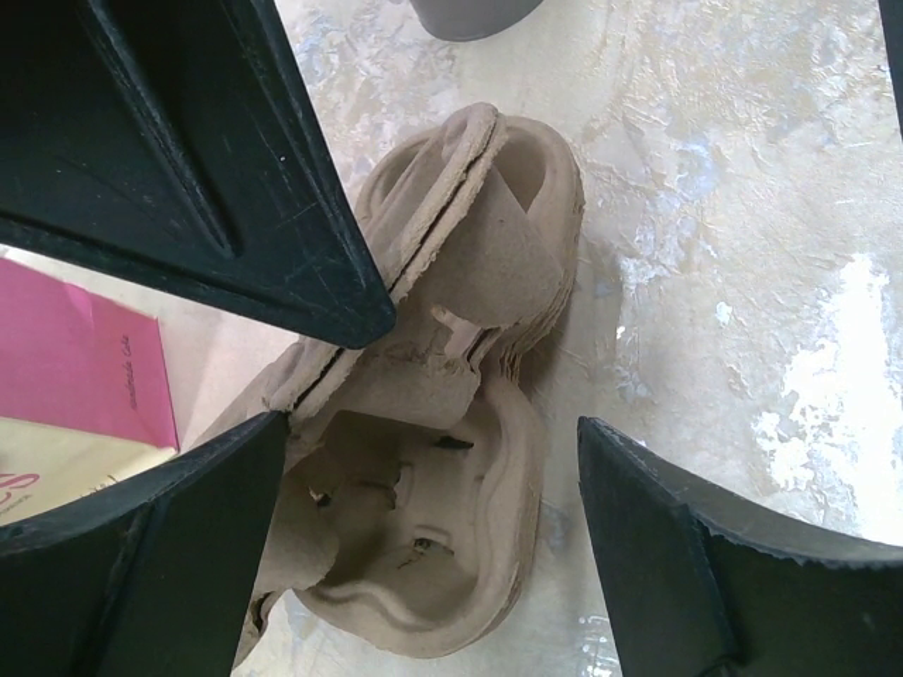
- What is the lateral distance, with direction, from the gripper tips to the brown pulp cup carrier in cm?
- From here, 1.7 cm to the left.
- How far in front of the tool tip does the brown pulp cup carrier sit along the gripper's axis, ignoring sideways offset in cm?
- 1.9 cm more.
